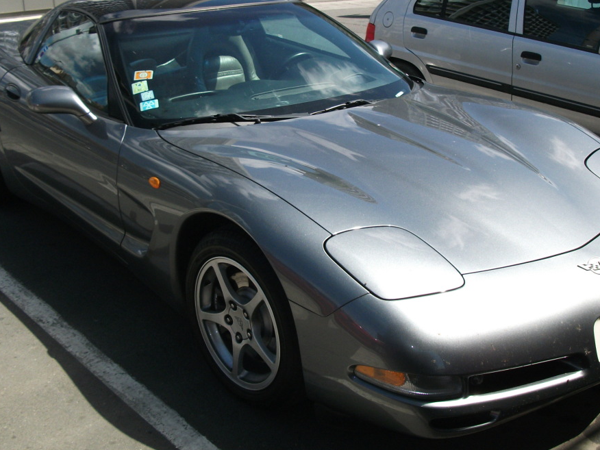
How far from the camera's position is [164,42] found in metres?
4.05

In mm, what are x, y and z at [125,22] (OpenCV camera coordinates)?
(-885, -1028, 4137)

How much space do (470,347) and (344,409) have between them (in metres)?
0.50

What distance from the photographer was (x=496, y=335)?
259 cm

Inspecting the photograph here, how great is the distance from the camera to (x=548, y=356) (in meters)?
2.63

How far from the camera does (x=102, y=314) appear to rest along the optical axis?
13.5 ft

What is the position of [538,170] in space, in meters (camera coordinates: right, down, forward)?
(1.00, -0.23, 3.34)

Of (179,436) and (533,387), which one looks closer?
(533,387)

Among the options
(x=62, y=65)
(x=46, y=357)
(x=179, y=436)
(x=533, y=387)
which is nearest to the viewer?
(x=533, y=387)

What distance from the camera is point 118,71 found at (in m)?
3.93

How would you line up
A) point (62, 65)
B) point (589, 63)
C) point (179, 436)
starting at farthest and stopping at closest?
point (589, 63), point (62, 65), point (179, 436)

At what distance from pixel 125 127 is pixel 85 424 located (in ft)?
4.45

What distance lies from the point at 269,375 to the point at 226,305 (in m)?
0.34

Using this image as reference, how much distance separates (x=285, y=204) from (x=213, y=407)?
3.03 ft

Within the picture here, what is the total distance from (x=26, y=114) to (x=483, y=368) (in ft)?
10.2

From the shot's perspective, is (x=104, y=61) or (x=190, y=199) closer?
(x=190, y=199)

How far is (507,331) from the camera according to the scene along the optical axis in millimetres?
2597

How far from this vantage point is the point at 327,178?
316cm

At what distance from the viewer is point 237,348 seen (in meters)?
3.24

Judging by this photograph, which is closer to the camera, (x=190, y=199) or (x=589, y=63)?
(x=190, y=199)

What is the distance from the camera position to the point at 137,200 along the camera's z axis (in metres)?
3.66

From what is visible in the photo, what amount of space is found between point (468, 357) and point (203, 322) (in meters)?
1.24

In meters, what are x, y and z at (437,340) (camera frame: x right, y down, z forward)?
(0.43, 0.36, 2.55)
